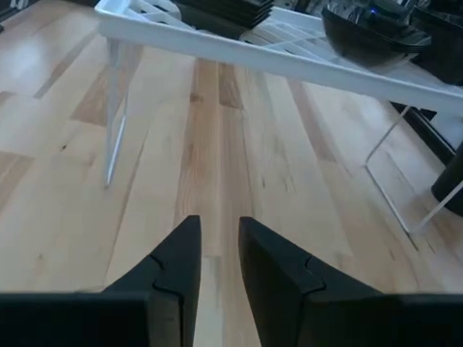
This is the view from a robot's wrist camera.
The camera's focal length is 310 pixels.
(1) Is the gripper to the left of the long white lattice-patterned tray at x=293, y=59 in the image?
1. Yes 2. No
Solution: 1. Yes
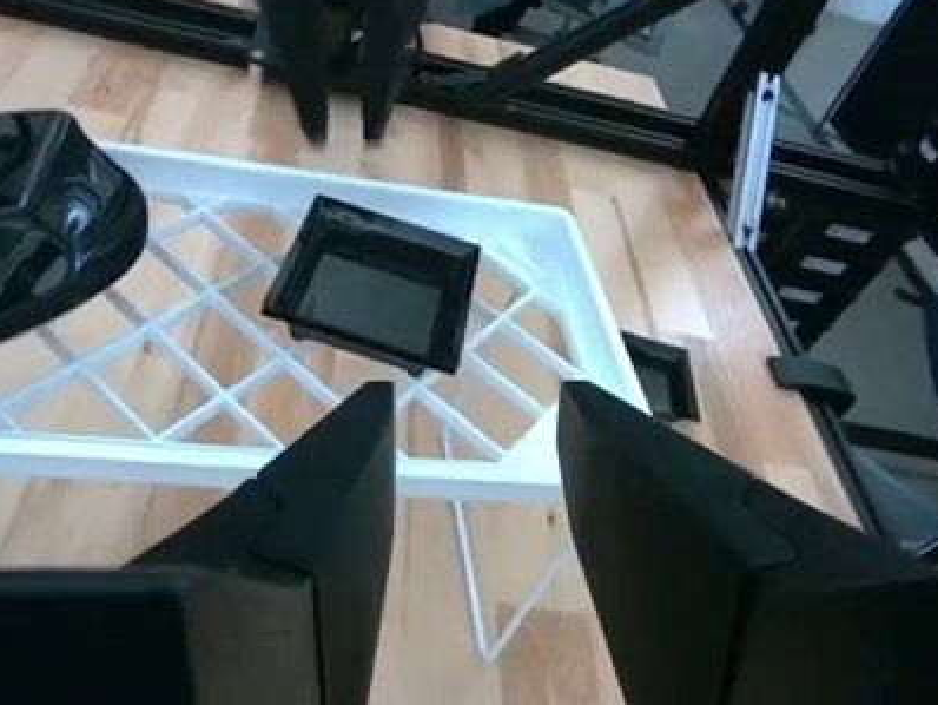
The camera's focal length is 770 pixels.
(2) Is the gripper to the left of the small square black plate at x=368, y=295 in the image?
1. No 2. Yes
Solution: 1. No
